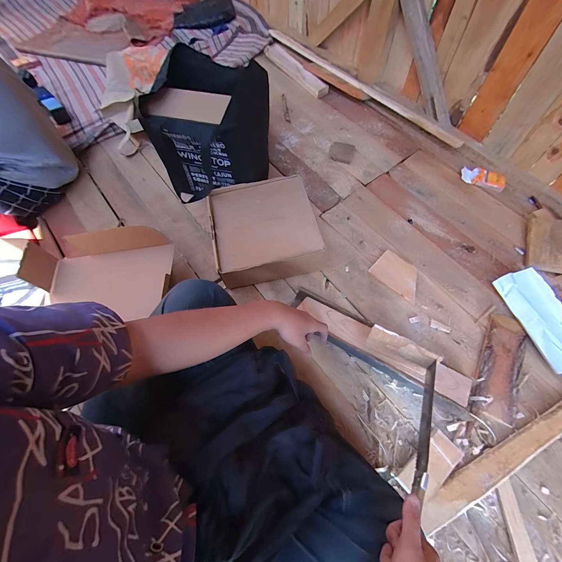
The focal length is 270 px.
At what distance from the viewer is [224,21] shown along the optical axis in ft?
4.155

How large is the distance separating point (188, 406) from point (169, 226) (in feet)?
1.862

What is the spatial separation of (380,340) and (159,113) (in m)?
0.703

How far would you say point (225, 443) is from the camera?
38.7 centimetres

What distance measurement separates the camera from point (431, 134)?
0.917 metres

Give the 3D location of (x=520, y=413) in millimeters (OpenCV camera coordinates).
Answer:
(507, 279, 572)

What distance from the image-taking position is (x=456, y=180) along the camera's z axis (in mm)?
843

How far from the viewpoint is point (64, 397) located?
273mm

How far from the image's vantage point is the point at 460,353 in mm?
634

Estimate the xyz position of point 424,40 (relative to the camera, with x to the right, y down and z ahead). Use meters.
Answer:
(0.434, -0.726, 0.817)

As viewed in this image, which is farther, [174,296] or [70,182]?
[70,182]

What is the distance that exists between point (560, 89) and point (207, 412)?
109.0cm

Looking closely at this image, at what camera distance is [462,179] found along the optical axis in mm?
842

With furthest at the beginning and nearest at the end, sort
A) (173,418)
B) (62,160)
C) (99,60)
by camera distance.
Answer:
(99,60) → (62,160) → (173,418)

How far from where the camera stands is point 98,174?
0.952 metres

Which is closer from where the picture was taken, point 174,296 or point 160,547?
point 160,547

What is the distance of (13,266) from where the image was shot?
0.739m

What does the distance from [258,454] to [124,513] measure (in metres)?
0.181

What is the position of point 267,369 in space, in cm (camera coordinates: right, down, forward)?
(-2.2, 14.7, 45.1)

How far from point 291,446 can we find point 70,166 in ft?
3.230

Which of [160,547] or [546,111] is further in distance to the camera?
[546,111]

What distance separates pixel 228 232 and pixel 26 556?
59.5 cm

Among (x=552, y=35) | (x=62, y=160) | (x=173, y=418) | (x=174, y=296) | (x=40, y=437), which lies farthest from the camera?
(x=62, y=160)
